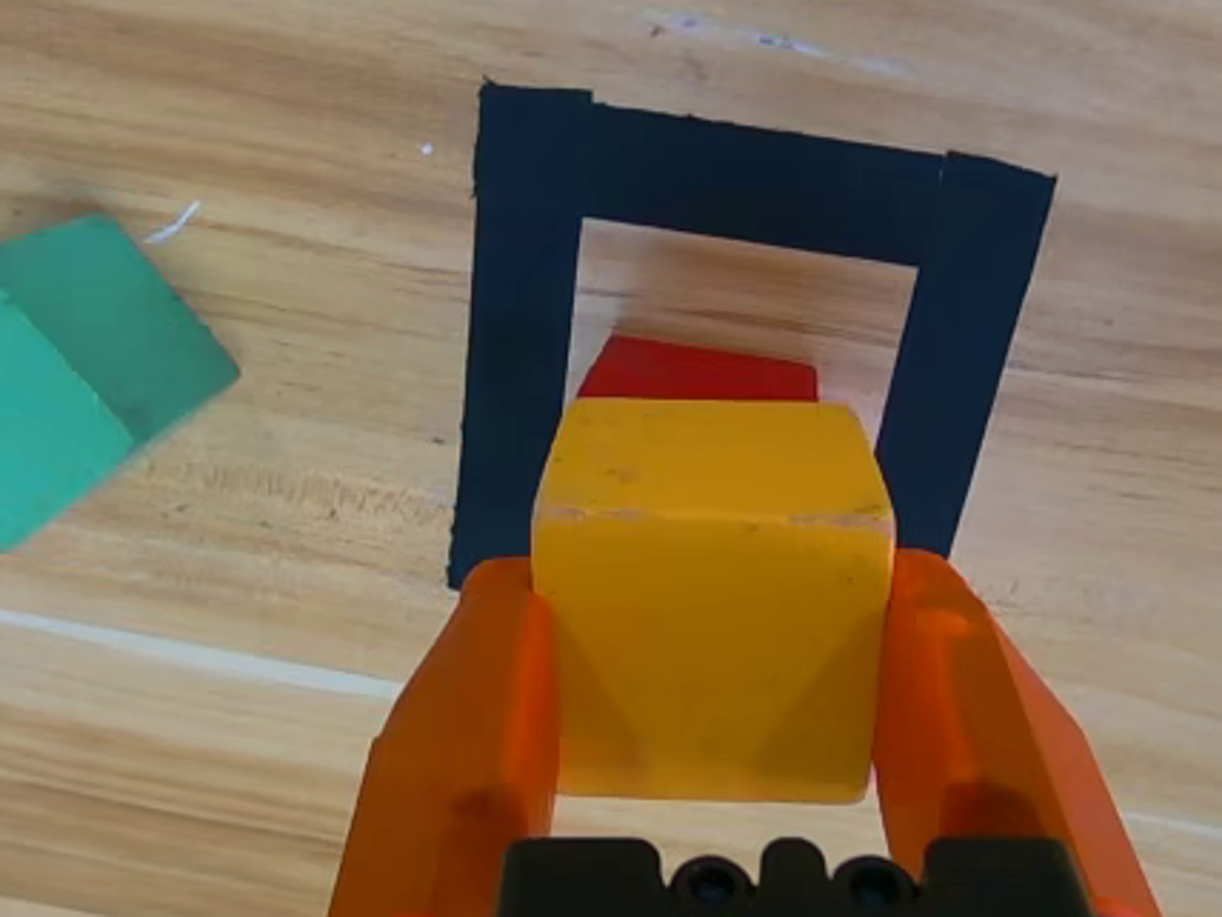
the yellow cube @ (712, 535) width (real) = 4 cm
